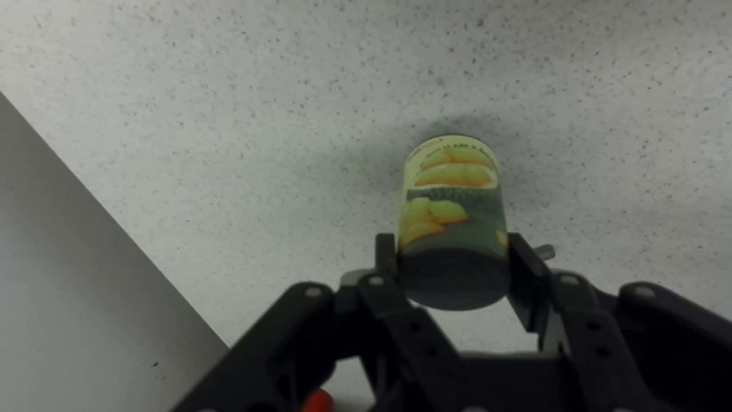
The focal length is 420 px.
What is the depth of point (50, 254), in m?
0.360
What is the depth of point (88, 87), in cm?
24.3
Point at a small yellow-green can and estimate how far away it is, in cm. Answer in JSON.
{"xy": [453, 238], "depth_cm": 14.7}
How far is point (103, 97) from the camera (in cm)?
24.6
